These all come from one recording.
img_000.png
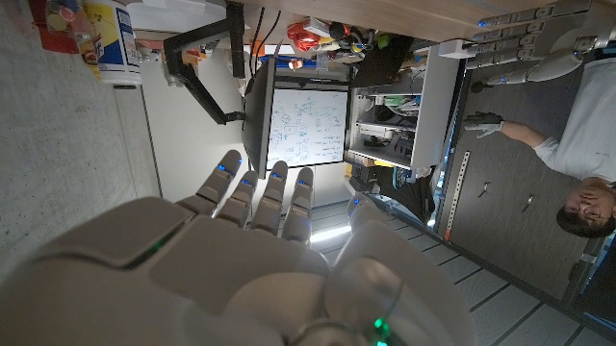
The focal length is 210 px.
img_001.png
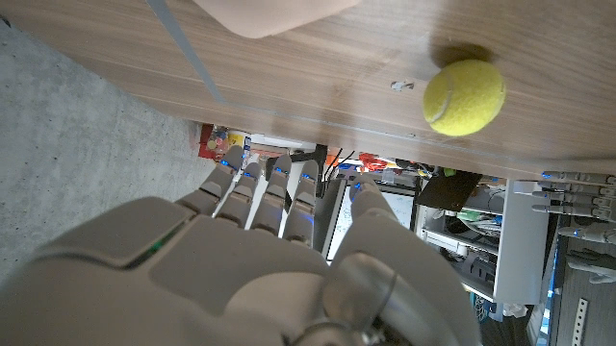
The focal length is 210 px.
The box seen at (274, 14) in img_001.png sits 0.18 m from the camera.
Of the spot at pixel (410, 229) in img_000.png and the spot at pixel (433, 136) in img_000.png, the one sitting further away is the spot at pixel (410, 229) in img_000.png.
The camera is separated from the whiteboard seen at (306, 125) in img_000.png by 2.35 m.
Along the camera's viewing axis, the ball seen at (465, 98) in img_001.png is 0.19 m out.
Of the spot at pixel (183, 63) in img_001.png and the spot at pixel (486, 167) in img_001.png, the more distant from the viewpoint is the spot at pixel (486, 167) in img_001.png.
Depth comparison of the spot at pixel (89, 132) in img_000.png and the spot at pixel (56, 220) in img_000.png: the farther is the spot at pixel (89, 132) in img_000.png.
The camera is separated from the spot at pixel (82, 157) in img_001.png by 0.40 m.
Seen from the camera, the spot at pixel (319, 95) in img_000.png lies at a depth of 2.33 m.
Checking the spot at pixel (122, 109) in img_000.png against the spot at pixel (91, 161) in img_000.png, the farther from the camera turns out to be the spot at pixel (122, 109) in img_000.png.
